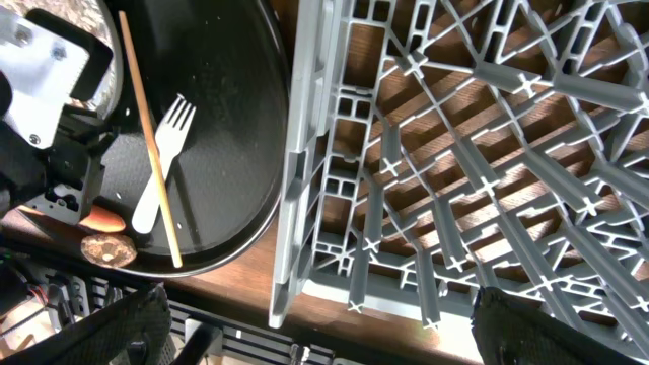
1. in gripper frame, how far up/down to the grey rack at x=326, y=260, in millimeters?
down 125 mm
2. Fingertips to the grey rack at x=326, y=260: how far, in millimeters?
219 mm
